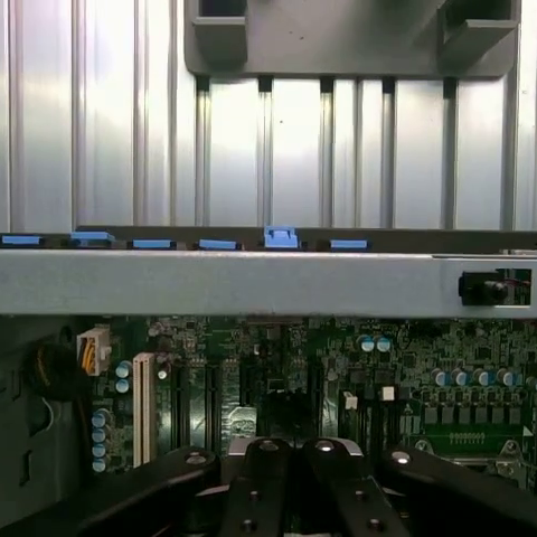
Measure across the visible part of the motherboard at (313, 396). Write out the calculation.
Real span ≈ 27.2 cm
Opposite edges: (93, 390), (536, 404)
Span in the image = √((536 − 93)² + (404 − 390)²) = 443 px
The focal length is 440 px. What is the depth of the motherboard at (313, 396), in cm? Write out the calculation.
Depth = focal length × real span ÷ span in the image = 440 × 27.2 ÷ 443 = 27.0 cm
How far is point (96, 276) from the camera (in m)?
0.11
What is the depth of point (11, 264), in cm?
11.3
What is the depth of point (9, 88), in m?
0.28
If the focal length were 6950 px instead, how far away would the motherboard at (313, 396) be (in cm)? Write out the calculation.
Depth = focal length × real span ÷ span in the image = 6950 × 27.2 ÷ 443 = 426.7 cm
